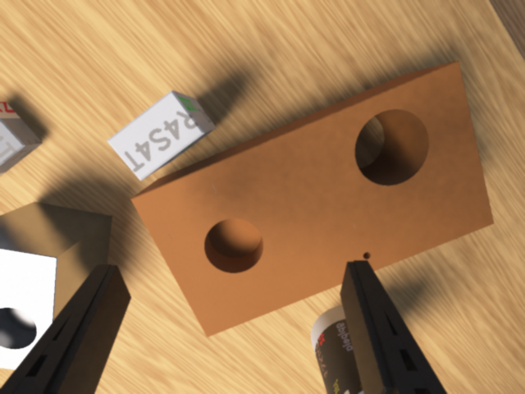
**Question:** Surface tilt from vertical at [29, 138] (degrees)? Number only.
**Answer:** 0

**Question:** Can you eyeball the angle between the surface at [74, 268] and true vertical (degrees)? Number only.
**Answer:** 0

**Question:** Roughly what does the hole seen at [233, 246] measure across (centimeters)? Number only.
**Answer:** 3.0

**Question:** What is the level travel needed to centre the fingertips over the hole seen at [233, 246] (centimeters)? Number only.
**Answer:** 1.1

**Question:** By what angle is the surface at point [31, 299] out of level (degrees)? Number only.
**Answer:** 0

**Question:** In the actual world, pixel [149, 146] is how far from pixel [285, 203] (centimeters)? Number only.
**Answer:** 6.7

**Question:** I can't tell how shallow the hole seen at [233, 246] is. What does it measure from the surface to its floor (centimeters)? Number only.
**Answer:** 1.8

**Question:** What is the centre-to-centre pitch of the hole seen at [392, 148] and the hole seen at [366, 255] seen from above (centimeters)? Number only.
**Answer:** 5.6

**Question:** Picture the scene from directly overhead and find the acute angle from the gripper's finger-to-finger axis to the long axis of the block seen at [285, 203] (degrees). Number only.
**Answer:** 21

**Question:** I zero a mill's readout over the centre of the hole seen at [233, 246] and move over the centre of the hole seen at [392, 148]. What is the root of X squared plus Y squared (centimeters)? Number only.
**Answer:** 9.0

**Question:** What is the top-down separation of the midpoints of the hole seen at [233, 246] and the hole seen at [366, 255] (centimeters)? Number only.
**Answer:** 6.9

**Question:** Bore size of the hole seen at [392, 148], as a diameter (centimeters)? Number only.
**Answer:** 3.6

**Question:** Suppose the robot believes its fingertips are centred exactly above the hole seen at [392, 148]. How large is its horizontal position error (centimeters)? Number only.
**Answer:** 8.3

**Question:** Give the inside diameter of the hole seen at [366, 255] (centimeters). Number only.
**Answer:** 0.4

